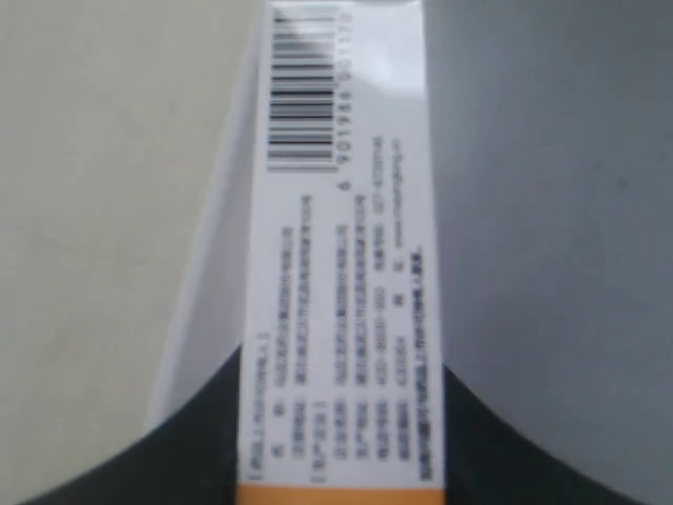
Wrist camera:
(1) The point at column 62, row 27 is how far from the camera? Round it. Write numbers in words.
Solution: Twenty-two centimetres
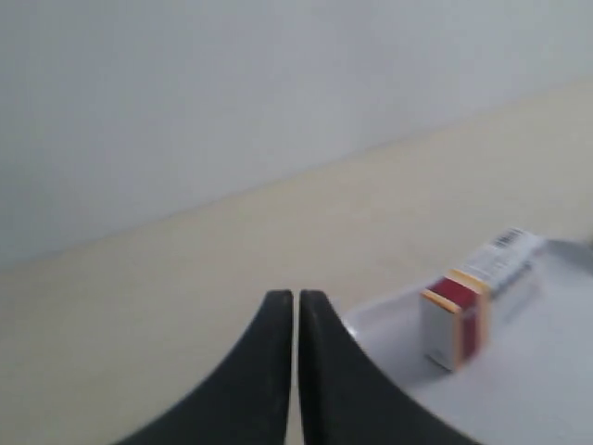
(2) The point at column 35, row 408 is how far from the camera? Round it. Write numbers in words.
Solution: Forty-two centimetres
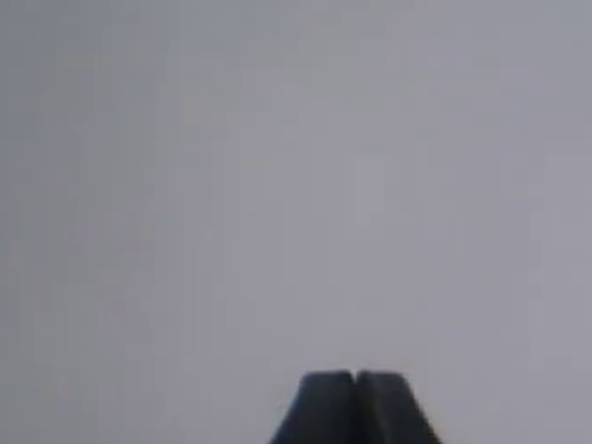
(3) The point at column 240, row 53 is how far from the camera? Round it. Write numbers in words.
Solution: Fifty-eight centimetres
